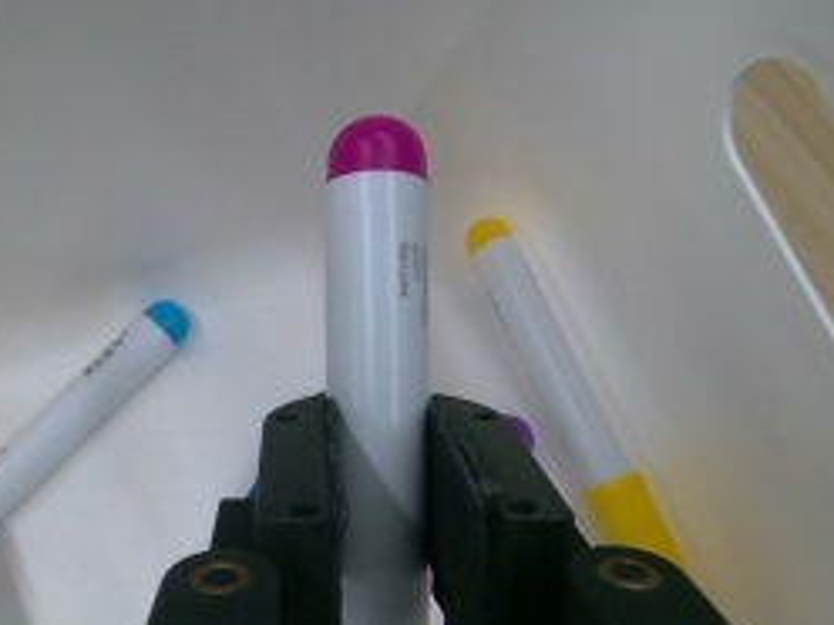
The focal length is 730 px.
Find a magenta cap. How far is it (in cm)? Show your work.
Location: (378, 142)
Edge pixels: (334, 146), (422, 146)
Span in the image = 422 - 334 = 88 px
Actual span: about 1.3 cm
Depth = focal length * actual span / span in the image = 730 * 1.3 / 88 = 10.8 cm
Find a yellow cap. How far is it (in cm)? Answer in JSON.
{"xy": [485, 226], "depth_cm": 23.2}
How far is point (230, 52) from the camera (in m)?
0.15
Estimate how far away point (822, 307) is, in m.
0.14
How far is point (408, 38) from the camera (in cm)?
16.9
